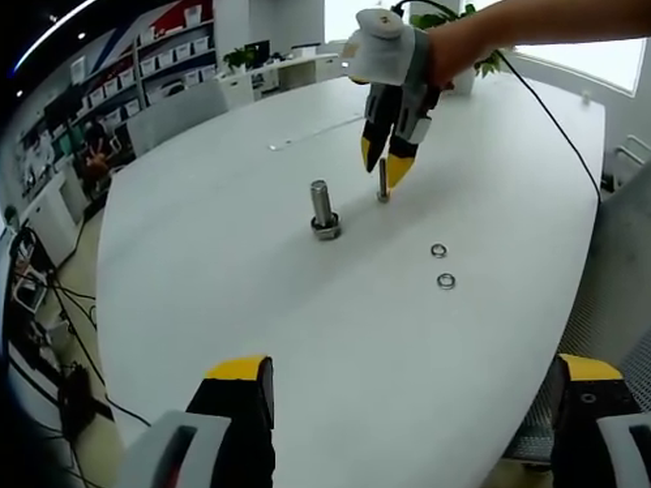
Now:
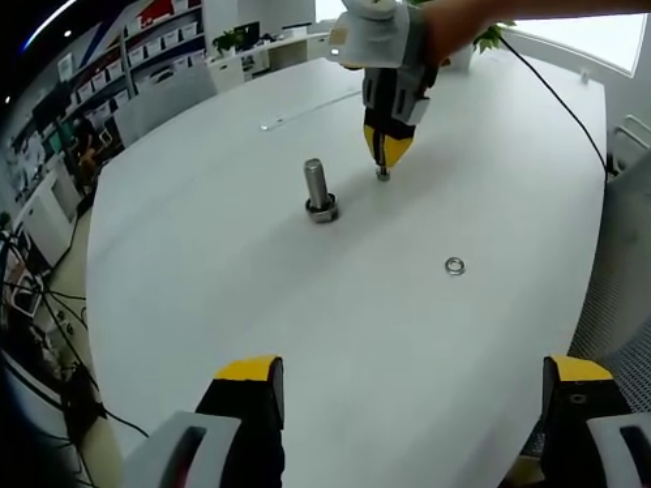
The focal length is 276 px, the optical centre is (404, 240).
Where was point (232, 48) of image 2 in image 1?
[243, 65]
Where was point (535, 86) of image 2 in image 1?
[536, 109]
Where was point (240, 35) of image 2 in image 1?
[251, 53]
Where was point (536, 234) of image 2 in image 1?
[528, 253]
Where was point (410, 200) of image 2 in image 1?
[408, 220]
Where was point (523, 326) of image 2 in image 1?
[511, 338]
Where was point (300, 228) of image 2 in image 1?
[305, 245]
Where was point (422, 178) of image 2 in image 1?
[420, 200]
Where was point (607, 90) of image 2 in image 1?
[608, 111]
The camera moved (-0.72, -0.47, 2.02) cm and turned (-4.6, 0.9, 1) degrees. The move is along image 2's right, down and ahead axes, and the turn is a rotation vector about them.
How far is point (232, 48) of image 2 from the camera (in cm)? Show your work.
Same point in image 1: (243, 65)
Lens distortion: too large to triangulate
Depth ≈ 164.7 cm
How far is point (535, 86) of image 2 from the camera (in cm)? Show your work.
Same point in image 1: (536, 109)
Lens distortion: too large to triangulate
Depth ≈ 81.9 cm
